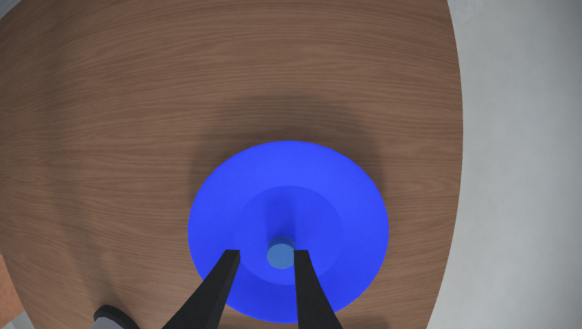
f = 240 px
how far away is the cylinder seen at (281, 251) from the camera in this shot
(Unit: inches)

Approx. 8.4 inches.

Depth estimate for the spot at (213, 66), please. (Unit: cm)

Approx. 21.7 centimetres.

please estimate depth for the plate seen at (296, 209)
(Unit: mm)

Approx. 231 millimetres.

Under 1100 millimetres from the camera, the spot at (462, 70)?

Yes.

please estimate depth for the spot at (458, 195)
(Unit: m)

Approx. 0.240 metres.

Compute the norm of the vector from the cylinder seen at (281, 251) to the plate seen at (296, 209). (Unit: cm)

Approx. 4.4 centimetres.

